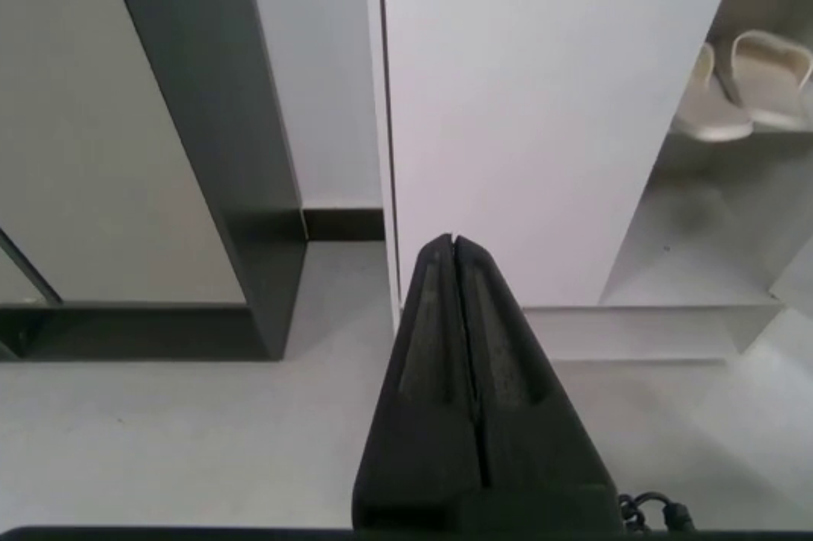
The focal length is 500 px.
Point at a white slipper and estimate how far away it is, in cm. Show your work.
Pixel: (765, 69)
Edge pixels: (718, 74), (806, 83)
Size in the image = sqrt((806 - 718)^2 + (83 - 74)^2) = 88 px
True size: about 8.9 cm
Depth = focal length * true size / size in the image = 500 * 8.9 / 88 = 50.6 cm
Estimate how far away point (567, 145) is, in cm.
42.8
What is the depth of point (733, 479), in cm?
58.3
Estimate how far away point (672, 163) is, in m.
0.71
